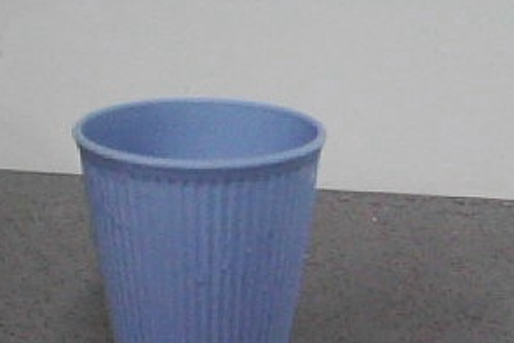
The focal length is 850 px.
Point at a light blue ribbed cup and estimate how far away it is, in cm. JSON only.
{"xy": [197, 183], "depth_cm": 24.1}
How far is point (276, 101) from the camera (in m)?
0.552
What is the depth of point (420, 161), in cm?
56.0
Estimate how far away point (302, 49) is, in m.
0.538
